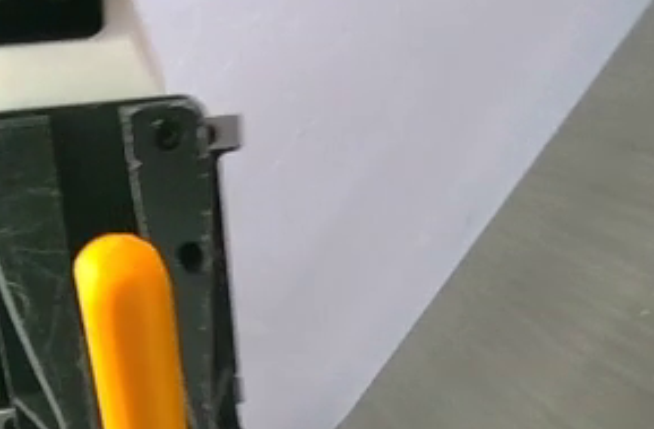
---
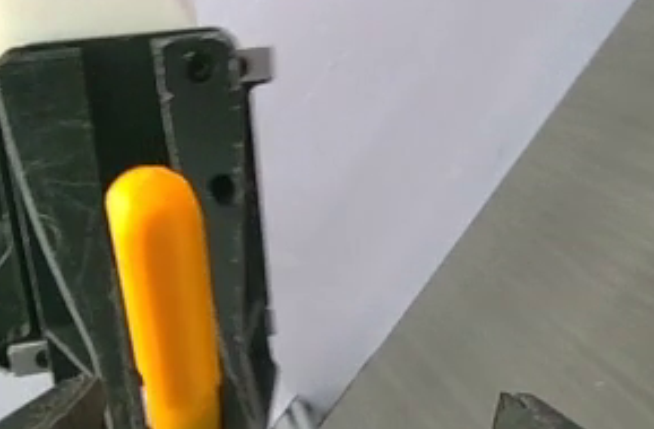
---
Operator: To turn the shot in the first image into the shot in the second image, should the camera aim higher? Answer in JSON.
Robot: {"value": "no"}
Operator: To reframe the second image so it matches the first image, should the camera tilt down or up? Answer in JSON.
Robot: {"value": "up"}
